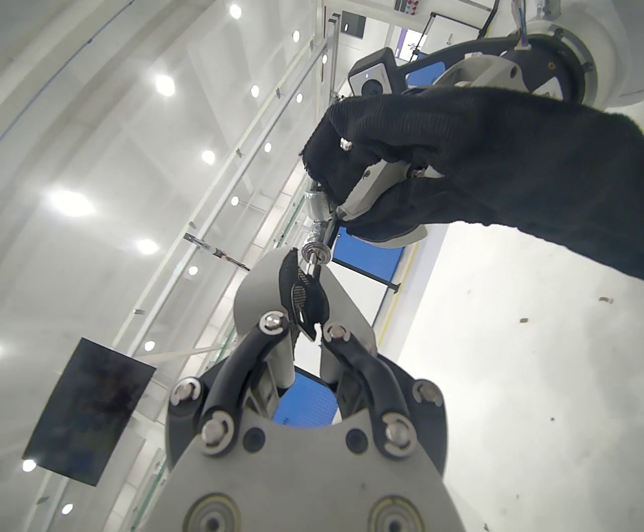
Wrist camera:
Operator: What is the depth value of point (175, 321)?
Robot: around 3.938 m
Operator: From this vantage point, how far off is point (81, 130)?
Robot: around 2.100 m
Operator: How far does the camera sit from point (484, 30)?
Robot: around 3.665 m
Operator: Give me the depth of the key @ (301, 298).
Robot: around 0.113 m
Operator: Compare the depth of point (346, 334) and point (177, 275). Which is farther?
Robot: point (177, 275)
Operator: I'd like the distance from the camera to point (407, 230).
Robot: around 0.139 m
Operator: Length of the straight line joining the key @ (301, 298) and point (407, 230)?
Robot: around 0.075 m
